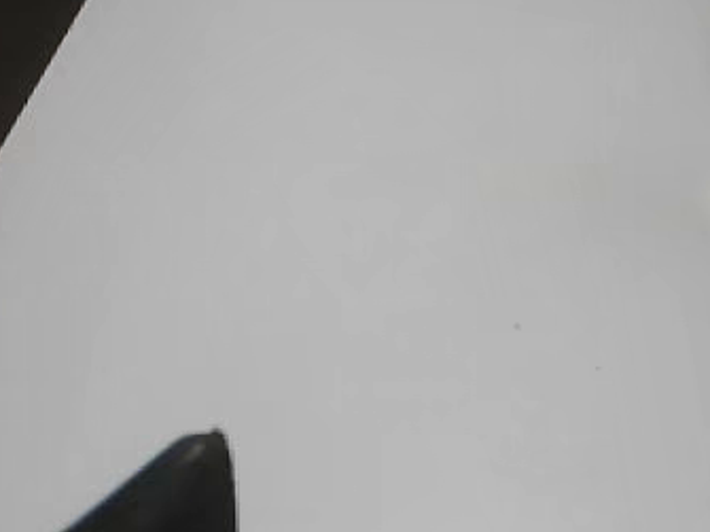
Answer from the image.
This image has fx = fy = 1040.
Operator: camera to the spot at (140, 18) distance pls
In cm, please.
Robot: It's roughly 57.5 centimetres from the lens.
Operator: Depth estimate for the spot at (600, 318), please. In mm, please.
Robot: About 403 millimetres.
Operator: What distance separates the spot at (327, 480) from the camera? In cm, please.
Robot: Roughly 37.4 centimetres.
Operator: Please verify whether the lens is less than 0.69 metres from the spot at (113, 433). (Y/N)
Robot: Y
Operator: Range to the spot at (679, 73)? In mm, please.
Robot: It's roughly 493 millimetres from the lens.
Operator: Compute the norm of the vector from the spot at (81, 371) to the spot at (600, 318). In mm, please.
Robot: approx 203 millimetres
